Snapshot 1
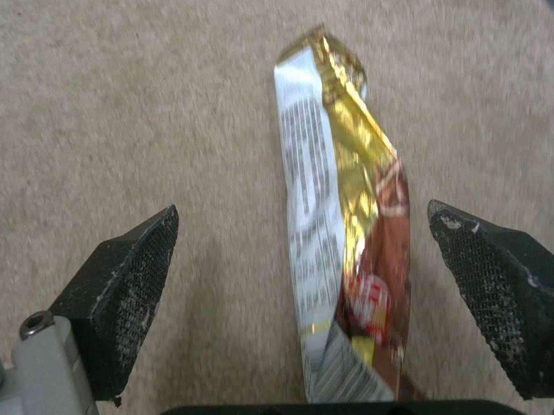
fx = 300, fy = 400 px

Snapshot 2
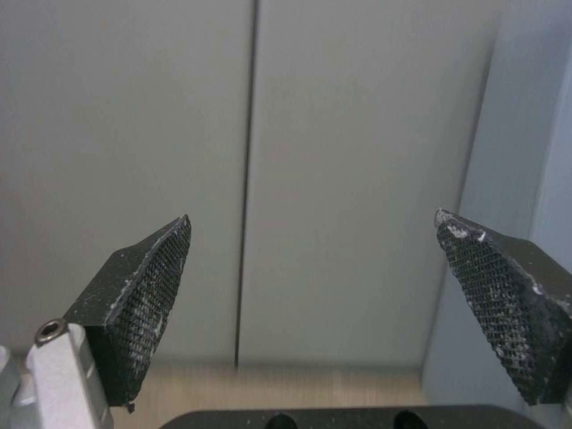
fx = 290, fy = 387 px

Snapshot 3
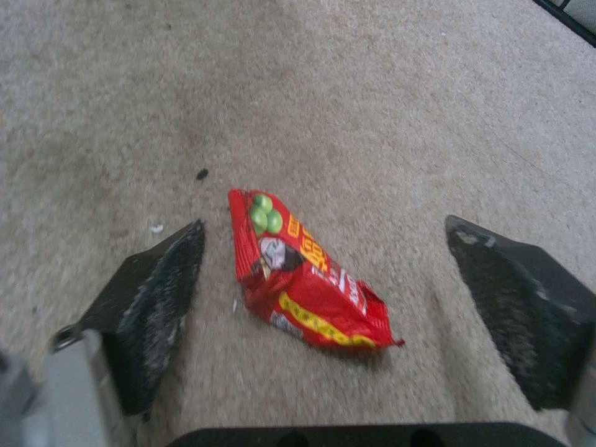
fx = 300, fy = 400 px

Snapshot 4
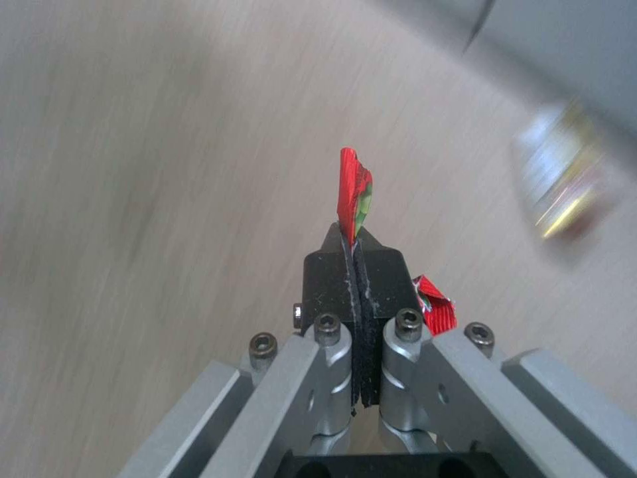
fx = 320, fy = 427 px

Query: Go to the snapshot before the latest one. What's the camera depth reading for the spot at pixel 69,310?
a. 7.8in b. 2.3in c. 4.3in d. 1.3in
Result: c
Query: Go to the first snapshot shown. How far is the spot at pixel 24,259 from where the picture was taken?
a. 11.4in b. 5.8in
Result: b
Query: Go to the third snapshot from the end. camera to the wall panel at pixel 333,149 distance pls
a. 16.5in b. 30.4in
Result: a
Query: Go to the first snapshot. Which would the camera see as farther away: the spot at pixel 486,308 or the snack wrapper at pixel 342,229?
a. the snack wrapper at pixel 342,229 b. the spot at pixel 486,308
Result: a
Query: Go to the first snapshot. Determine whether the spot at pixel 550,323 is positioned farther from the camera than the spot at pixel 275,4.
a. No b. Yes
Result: a
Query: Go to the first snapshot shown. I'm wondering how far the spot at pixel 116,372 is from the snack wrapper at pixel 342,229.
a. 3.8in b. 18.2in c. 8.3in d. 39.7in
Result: a
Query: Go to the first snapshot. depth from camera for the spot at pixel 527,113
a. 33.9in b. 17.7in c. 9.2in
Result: c
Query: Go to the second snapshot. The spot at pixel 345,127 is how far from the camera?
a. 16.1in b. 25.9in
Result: a
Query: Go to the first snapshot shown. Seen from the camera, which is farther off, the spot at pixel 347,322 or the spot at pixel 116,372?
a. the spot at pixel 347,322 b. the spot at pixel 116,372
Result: a
